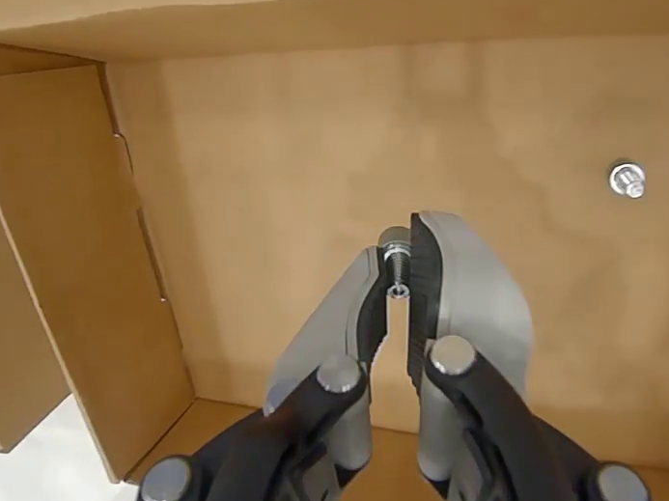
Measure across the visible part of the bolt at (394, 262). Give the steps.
True size: about 2.0 cm
Opposite edges: (394, 226), (394, 297)
Size in the image = 297 - 226 = 71 px
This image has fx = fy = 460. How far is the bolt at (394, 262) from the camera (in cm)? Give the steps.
Distance = focal length * true size / size in the image = 460 * 2.0 / 71 = 13.0 cm
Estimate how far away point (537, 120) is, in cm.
18.1
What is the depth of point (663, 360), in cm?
20.6
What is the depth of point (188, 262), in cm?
24.4
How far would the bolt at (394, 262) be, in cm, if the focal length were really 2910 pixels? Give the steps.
Distance = focal length * true size / size in the image = 2910 * 2.0 / 71 = 82.0 cm
